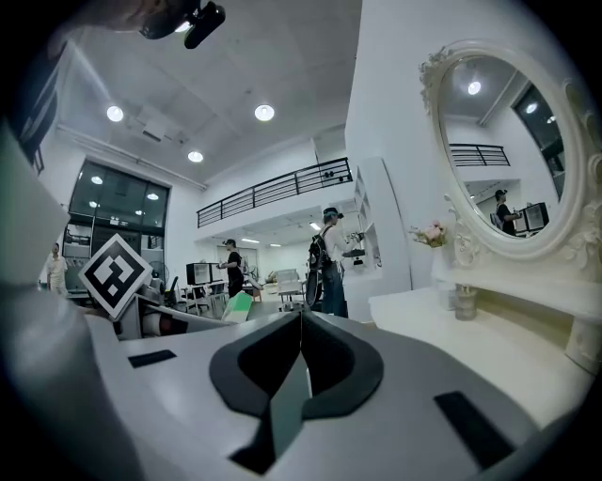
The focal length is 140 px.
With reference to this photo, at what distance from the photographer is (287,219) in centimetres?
413.4

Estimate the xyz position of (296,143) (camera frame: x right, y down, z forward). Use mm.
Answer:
(-183, -3217, 4157)

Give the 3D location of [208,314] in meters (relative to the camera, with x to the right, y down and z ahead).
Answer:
(-2.345, 1.844, 2.941)

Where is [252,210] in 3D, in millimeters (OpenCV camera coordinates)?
(-1525, -911, 4178)

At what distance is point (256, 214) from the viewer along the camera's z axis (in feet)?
13.493

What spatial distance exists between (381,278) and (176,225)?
6159 mm

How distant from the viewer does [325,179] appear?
3650 mm

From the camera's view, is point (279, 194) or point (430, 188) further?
point (279, 194)

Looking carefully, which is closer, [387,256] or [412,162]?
[412,162]

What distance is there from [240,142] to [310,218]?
11.870 feet

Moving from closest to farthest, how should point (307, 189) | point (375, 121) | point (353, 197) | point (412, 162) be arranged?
point (412, 162)
point (375, 121)
point (353, 197)
point (307, 189)

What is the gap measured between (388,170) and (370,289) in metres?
1.084

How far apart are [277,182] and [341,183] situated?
6.145 feet

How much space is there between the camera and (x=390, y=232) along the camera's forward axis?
1091 mm

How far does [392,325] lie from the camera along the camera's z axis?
0.348 meters

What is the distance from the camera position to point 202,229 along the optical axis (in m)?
4.899

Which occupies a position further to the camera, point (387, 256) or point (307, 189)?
point (307, 189)

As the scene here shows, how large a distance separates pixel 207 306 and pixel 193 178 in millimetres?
5067

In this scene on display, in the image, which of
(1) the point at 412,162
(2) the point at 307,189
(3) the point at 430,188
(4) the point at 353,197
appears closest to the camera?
(3) the point at 430,188

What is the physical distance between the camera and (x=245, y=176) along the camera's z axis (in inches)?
182.03

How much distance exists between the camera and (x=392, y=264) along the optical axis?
41.78 inches

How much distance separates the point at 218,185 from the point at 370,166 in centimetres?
574.6

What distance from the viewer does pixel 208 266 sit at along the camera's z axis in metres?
2.847
